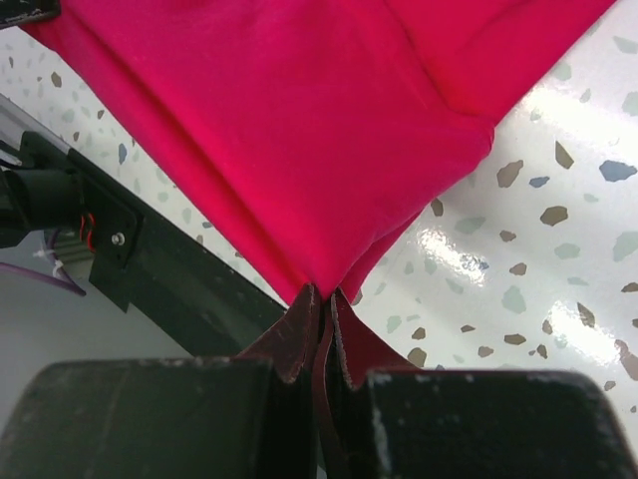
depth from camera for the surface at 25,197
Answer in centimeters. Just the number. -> 36.9
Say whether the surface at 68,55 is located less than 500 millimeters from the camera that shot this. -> Yes.
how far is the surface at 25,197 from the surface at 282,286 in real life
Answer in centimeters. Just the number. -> 34.8
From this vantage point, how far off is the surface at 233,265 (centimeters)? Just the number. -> 37.1
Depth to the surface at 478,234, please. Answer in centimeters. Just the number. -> 27.5
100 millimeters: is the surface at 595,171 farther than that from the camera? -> Yes.
